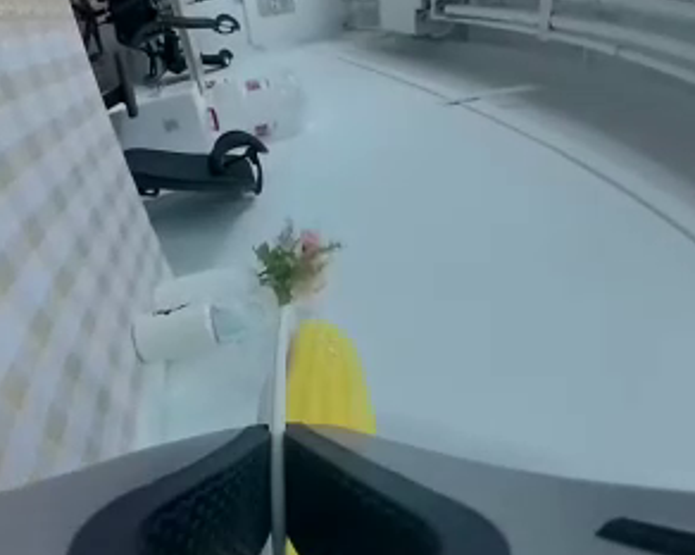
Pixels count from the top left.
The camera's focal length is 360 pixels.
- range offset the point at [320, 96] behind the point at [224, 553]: 2046 millimeters
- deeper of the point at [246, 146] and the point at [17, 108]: the point at [246, 146]
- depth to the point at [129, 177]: 591 millimeters
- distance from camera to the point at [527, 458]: 499 millimeters
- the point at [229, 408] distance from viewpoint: 570 millimeters
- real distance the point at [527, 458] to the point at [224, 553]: 550 millimeters
